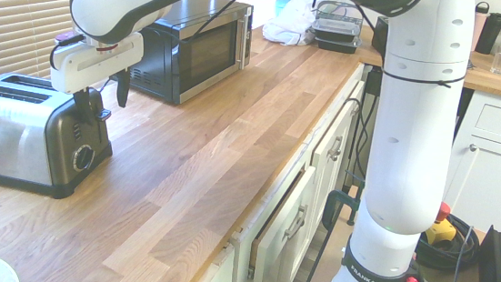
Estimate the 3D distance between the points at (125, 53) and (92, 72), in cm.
8.5
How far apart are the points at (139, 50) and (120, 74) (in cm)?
6.4
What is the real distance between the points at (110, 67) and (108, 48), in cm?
5.2
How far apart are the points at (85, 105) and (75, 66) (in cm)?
9.5
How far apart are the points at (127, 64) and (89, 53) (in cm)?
10.9
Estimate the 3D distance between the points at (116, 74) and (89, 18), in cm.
27.3
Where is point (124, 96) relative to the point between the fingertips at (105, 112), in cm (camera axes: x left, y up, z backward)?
-3.1, 3.3, -2.0
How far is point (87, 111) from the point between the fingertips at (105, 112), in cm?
6.4
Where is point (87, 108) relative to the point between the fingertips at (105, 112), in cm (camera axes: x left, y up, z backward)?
0.5, 1.1, 6.8
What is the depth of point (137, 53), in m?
0.771
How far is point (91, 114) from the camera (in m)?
0.716
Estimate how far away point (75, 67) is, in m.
0.631
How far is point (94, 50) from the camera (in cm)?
65.7
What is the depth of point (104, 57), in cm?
69.0
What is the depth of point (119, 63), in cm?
73.0
